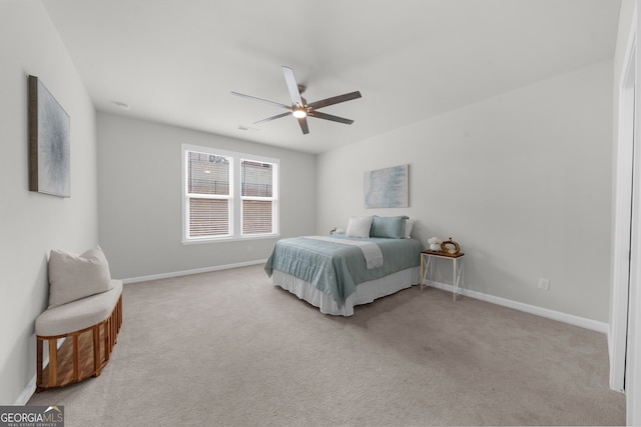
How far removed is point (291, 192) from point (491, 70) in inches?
170

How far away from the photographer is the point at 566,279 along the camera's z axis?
2598 millimetres

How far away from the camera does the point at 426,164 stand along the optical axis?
12.8ft

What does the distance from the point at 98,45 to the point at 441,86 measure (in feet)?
11.7

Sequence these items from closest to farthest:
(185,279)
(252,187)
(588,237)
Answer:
(588,237) < (185,279) < (252,187)

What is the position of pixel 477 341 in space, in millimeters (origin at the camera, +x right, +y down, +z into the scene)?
(1442, 1180, 2184)

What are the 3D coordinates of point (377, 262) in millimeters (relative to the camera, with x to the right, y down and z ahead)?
(740, 642, 3104)

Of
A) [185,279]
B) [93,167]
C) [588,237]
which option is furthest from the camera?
[185,279]

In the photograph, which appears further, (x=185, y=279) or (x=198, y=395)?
(x=185, y=279)

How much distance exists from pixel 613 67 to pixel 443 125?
166cm

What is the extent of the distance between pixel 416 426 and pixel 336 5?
9.12 feet

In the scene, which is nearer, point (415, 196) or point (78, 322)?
point (78, 322)

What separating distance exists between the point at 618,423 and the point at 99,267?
147 inches

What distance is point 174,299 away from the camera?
320cm

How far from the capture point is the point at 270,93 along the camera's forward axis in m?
3.07

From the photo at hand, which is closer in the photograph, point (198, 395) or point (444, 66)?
point (198, 395)

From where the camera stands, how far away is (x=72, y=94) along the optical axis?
2.44 metres

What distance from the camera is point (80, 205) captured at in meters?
2.73

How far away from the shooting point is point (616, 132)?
2010 millimetres

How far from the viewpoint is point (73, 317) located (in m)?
1.62

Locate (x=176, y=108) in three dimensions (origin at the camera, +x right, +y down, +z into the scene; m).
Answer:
(-2.14, -1.57, 3.54)

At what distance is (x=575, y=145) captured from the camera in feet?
8.34

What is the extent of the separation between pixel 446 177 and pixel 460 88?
1.24 meters
